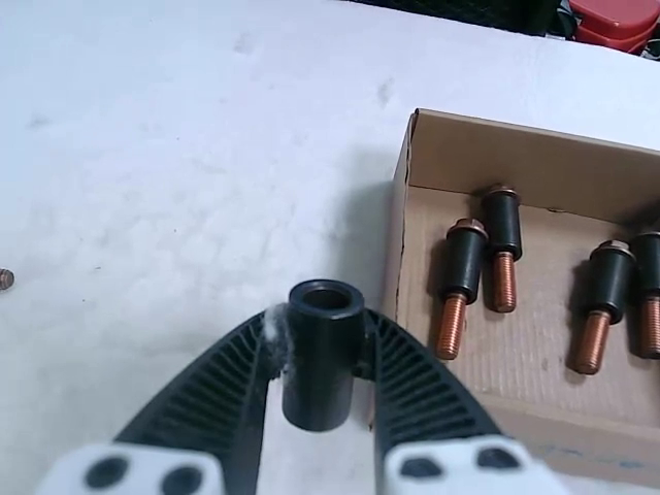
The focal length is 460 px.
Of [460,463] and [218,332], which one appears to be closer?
[460,463]

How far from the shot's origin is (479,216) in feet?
0.855

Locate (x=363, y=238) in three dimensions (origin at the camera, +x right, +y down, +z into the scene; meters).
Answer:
(0.014, -0.005, 0.258)

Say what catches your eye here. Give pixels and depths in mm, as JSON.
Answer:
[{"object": "black sleeve", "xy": [321, 355], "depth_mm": 118}, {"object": "cardboard box", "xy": [516, 154], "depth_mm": 239}]

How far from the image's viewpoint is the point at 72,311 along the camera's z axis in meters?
0.214

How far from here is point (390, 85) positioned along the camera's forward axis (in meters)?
0.357

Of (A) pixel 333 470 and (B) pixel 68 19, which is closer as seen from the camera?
(A) pixel 333 470

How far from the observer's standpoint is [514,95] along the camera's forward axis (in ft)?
1.203

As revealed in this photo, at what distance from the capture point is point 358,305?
0.122 metres

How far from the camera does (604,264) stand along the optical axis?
22.9 cm

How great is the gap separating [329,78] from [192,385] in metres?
0.301

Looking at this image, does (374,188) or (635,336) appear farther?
(374,188)

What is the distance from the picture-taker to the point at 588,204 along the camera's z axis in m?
0.259

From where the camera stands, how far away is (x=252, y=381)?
101mm

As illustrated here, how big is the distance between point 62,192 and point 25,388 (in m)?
0.112

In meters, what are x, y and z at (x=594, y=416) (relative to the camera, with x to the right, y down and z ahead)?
(0.110, 0.072, 0.201)

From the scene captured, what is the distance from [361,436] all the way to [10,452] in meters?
0.135

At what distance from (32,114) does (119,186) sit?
88mm
